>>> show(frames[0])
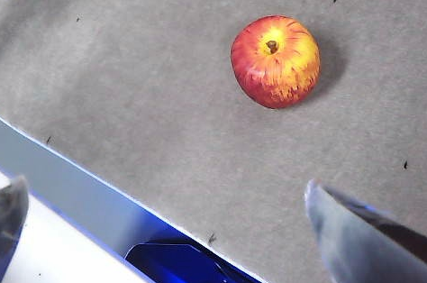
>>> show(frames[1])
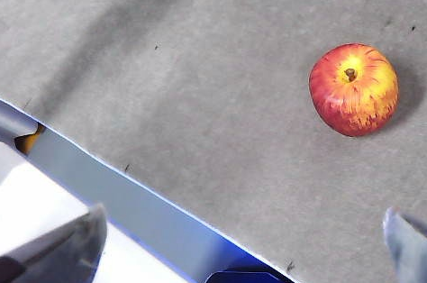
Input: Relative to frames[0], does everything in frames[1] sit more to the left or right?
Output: Right
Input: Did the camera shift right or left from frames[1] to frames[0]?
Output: Right
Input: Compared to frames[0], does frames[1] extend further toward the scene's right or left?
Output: Left
